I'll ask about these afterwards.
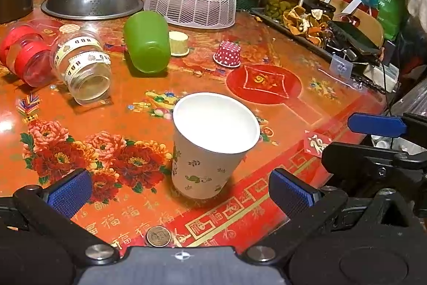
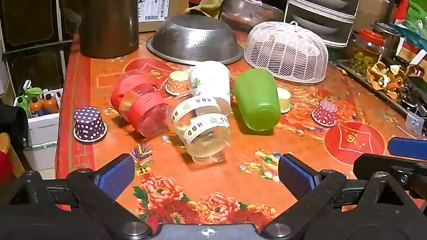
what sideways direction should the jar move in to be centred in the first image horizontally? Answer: right
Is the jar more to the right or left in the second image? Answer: right
